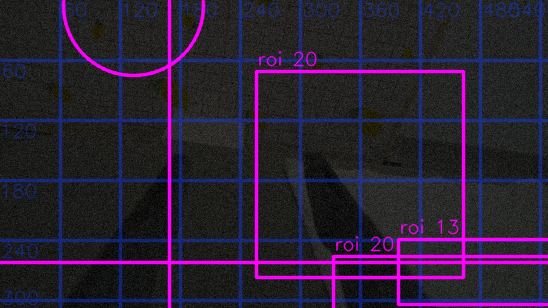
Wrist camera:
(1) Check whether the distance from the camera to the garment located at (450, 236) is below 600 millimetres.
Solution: yes
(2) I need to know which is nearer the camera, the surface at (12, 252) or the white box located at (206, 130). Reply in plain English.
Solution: The surface at (12, 252) is closer to the camera.
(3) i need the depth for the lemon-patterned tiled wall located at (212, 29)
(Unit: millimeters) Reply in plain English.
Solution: 742 millimetres.
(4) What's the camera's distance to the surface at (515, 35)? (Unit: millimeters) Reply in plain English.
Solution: Approximately 990 millimetres.
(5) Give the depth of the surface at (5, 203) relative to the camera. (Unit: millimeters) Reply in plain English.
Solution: I'd estimate 240 millimetres.
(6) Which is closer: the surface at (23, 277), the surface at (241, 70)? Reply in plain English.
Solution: The surface at (23, 277).
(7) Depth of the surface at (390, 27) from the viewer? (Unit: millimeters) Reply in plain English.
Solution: The camera is 784 millimetres from the surface at (390, 27).
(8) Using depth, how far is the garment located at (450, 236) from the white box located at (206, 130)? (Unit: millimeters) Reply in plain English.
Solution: Straight line: 652 millimetres.
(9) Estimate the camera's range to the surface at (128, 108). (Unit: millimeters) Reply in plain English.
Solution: The surface at (128, 108) sits about 850 millimetres away.
